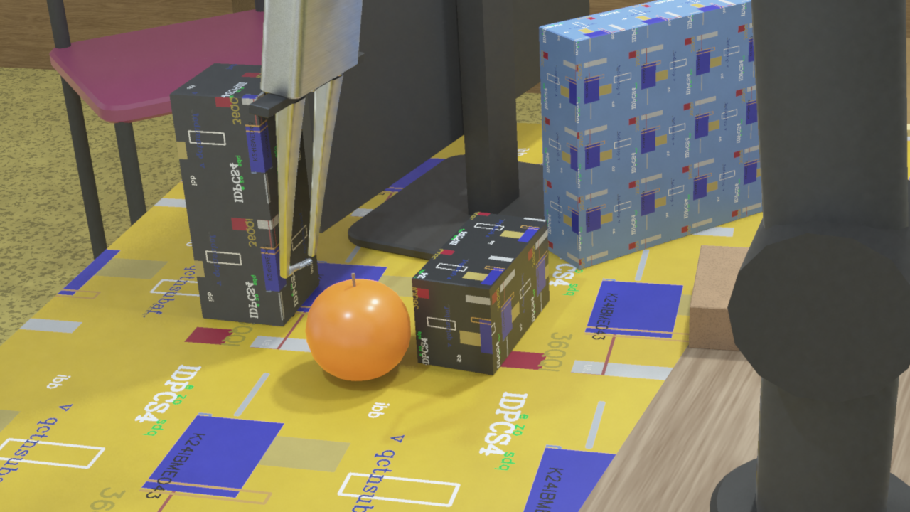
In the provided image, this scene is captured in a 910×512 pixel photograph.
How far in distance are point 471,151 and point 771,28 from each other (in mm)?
592

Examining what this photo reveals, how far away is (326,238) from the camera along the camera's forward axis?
1263 millimetres

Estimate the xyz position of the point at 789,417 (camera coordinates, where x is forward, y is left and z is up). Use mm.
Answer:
(746, -180, -87)

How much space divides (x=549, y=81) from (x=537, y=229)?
137 millimetres

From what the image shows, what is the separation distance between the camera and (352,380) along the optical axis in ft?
3.325

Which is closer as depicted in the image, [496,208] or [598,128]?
[598,128]

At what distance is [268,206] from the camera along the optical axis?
1.067m

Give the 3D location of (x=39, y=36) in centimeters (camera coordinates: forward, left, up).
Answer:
(389.1, 116.9, 61.7)

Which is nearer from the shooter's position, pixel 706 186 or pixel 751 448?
pixel 751 448

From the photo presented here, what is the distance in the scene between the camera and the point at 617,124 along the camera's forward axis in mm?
1141

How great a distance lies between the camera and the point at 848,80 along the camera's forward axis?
65.6 cm

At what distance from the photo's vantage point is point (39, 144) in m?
3.371

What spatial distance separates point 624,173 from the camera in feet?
3.816

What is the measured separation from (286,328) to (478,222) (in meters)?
0.176

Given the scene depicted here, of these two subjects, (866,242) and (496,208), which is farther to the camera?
(496,208)

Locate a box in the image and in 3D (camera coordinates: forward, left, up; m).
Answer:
(239,200), at (1.072, 0.167, 0.043)

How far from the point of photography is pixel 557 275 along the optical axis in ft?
3.836

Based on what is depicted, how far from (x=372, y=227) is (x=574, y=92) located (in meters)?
0.249
